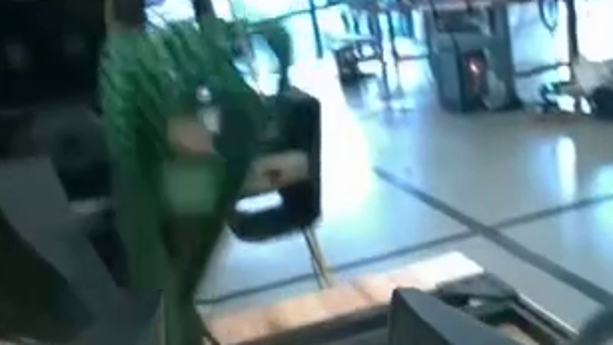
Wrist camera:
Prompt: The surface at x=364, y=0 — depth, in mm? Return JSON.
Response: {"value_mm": 5317}

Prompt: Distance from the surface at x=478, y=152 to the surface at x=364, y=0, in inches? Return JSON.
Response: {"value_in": 70.3}

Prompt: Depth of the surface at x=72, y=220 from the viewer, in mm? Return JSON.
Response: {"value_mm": 173}

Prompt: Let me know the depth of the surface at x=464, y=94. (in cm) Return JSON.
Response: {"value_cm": 507.3}

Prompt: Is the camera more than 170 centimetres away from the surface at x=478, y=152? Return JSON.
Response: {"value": true}

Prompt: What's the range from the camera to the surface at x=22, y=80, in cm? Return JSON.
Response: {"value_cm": 20.1}

